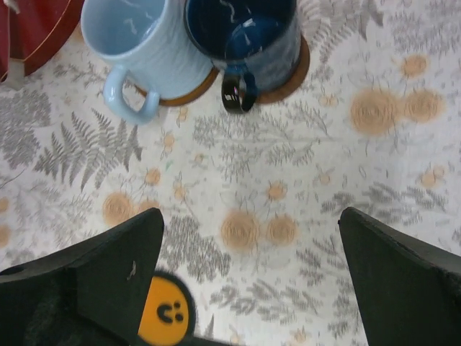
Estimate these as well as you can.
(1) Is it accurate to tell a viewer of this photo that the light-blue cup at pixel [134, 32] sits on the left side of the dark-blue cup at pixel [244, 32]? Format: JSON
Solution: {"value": "yes"}
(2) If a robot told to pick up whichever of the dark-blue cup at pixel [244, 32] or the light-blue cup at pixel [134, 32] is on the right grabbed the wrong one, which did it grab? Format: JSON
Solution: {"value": "the light-blue cup"}
